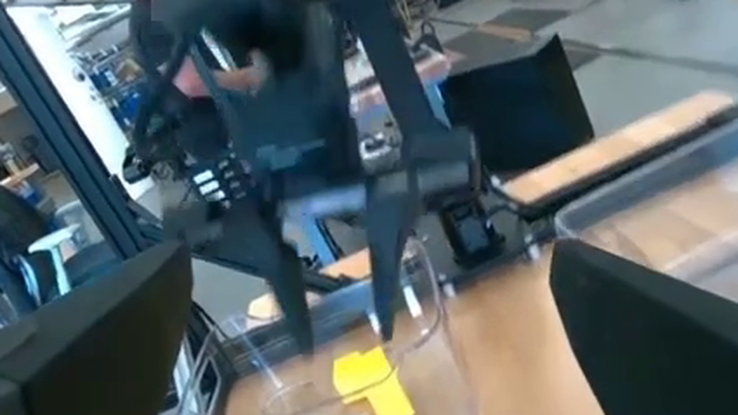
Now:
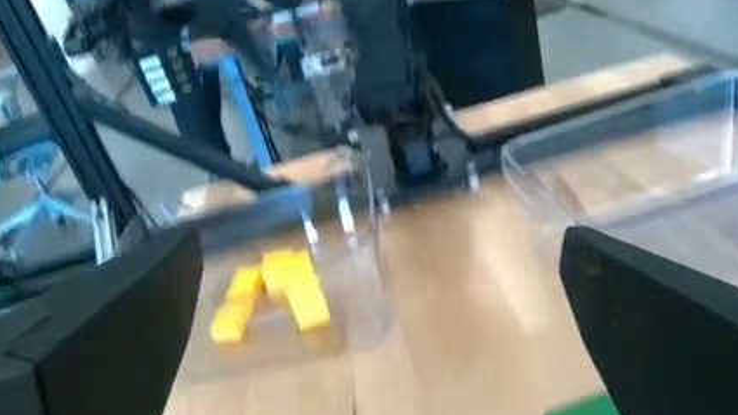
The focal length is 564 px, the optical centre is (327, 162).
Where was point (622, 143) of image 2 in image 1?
[681, 190]
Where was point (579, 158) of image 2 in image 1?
[640, 213]
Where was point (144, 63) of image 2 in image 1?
[198, 177]
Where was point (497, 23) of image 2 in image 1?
[533, 83]
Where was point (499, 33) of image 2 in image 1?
[537, 93]
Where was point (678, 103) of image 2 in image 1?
[731, 141]
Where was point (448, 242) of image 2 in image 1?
[520, 318]
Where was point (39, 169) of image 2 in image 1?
hidden
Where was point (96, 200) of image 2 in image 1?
hidden
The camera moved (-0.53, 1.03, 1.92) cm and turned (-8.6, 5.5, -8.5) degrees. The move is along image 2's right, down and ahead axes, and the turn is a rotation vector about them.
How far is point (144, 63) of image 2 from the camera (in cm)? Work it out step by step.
Same point in image 1: (198, 177)
Lens distortion: small
Without the rotation = (198, 177) rotated by (8.6, -5.5, 8.5) degrees = (144, 67)
Parallax in y = 67 − 63 = 4 px, too small to triangulate
Depth ≈ 189.1 cm
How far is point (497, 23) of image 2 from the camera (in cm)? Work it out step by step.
Same point in image 1: (533, 83)
Lens distortion: small
Without the rotation = (533, 83) rotated by (8.6, -5.5, 8.5) degrees = (494, 26)
Parallax in x = 494 − 497 = -3 px, too small to triangulate
Depth ≈ 237.5 cm
